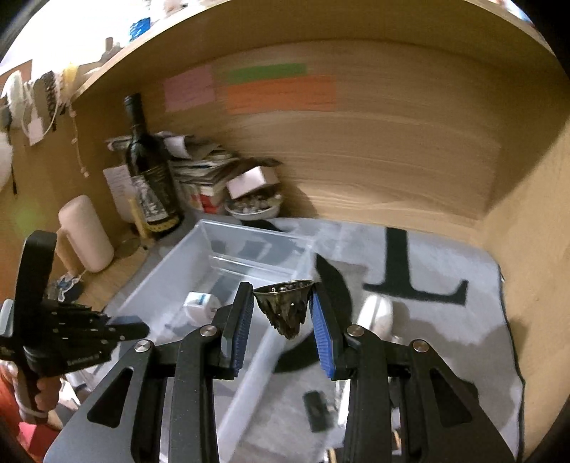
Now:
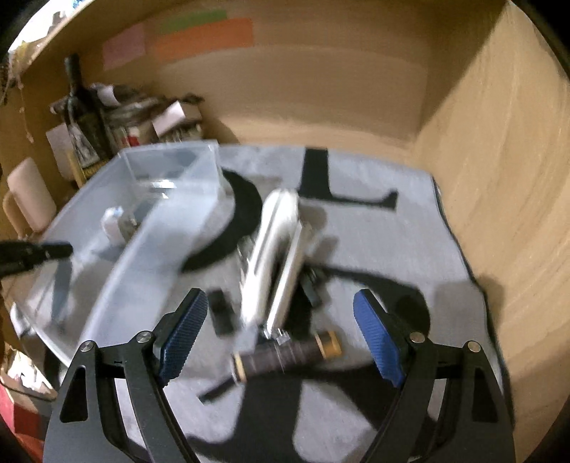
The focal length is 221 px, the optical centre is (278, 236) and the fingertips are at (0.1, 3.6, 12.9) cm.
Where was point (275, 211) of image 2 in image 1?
[374, 317]
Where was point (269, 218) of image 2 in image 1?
[369, 324]
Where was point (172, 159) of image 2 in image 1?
[259, 240]
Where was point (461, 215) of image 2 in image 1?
[519, 307]
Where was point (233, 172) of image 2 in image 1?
[318, 255]
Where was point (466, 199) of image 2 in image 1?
[525, 293]
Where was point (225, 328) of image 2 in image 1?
[319, 425]
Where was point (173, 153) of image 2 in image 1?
[261, 236]
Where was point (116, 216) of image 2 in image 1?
[202, 302]
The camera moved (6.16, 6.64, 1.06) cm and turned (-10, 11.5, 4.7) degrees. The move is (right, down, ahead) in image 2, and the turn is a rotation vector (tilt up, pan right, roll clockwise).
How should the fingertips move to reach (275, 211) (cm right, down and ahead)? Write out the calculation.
Match in image 1: (374, 317)
Lens distortion: too large to triangulate
Depth by eye ~ 21.3 cm
Right of the camera = (x - centre x) * depth / focal length = (275 - 278) * 21.3 / 221 = -0.3 cm
Down from the camera = (y - centre y) * depth / focal length = (211 - 236) * 21.3 / 221 = -2.4 cm
From the fingertips = (right, down, depth) - fingertips = (-0.3, -2.4, 21.3) - (0.1, 3.6, 12.9) = (-0.4, -6.0, 8.4) cm
Between the fingers? no
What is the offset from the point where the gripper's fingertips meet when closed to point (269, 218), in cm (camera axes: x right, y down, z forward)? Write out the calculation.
Match in image 1: (369, 324)
Lens distortion: too large to triangulate
Depth by eye ~ 20.8 cm
Right of the camera = (x - centre x) * depth / focal length = (269 - 278) * 20.8 / 221 = -0.8 cm
Down from the camera = (y - centre y) * depth / focal length = (218 - 236) * 20.8 / 221 = -1.7 cm
From the fingertips = (right, down, depth) - fingertips = (-0.8, -1.7, 20.8) - (0.1, 3.6, 12.9) = (-0.9, -5.3, 7.9) cm
Between the fingers? no
